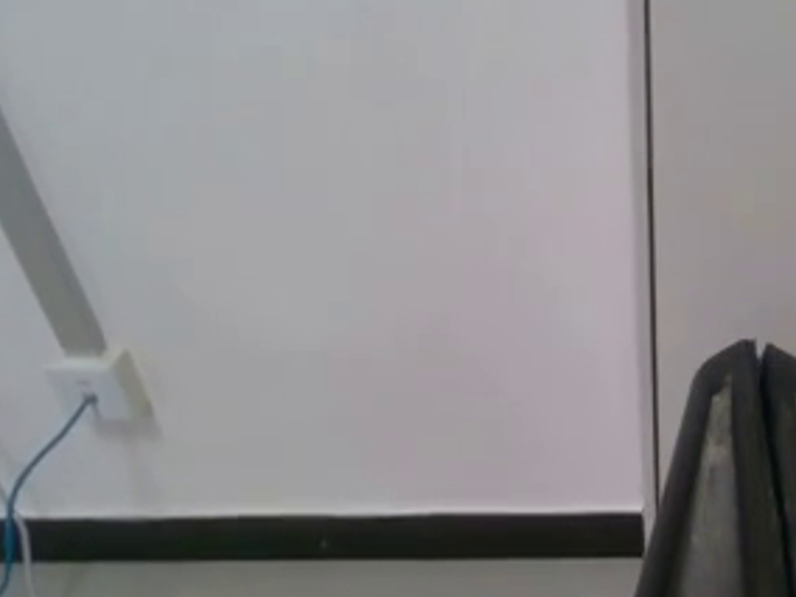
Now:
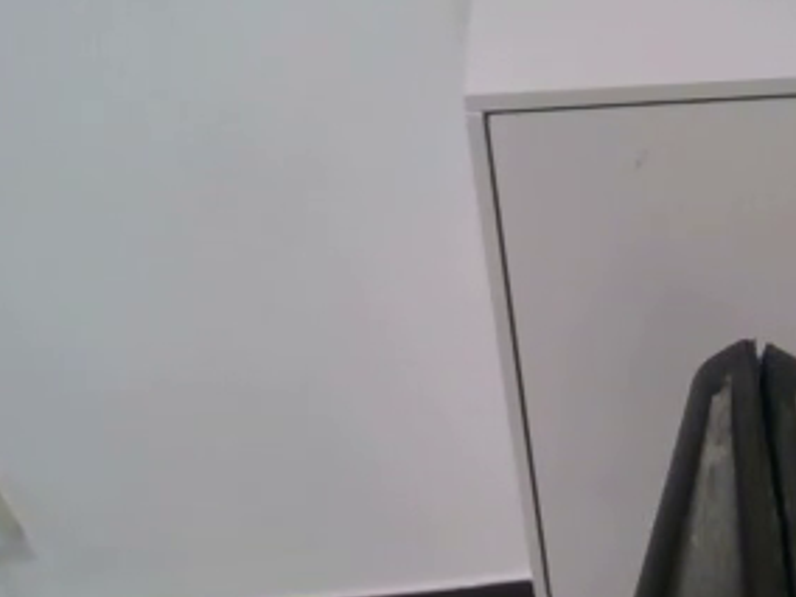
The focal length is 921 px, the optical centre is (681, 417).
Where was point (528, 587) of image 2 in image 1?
[638, 520]
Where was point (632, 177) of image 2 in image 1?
[795, 21]
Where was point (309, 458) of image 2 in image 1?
[428, 360]
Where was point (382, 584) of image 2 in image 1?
[486, 502]
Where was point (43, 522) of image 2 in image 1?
[172, 403]
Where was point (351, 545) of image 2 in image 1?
[460, 457]
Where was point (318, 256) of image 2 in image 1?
[455, 145]
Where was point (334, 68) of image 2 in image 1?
out of view
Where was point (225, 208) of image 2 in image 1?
[370, 88]
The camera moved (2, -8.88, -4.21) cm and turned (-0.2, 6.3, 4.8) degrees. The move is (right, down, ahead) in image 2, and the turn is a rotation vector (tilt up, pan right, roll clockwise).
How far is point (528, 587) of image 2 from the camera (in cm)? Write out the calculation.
Match in image 1: (638, 520)
Lens distortion: small
Corrected for the turn = (638, 520) rotated by (0.2, -6.3, -4.8) degrees = (545, 525)
Disparity in y = 525 - 587 = -62 px
Pixels from centre = 525 - 417 = 108 px
Depth = (focal length × move down - pixels from centre × move ahead) / disparity = (921 × (-8.88) - 108 × (-4.21)) / (-62) = (-8178.48 - (-454.68)) / (-62) = -7723.8 / (-62) = 124.6 cm
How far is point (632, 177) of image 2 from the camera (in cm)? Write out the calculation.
Match in image 1: (795, 21)
Lens distortion: small
Corrected for the turn = (795, 21) rotated by (0.2, -6.3, -4.8) degrees = (660, 15)
Disparity in y = 15 - 177 = -162 px
Pixels from centre = 15 - 417 = -402 px
Depth = (focal length × move down - pixels from centre × move ahead) / disparity = (921 × (-8.88) - (-402) × (-4.21)) / (-162) = (-8178.48 - 1692.42) / (-162) = -9870.9 / (-162) = 60.9 cm
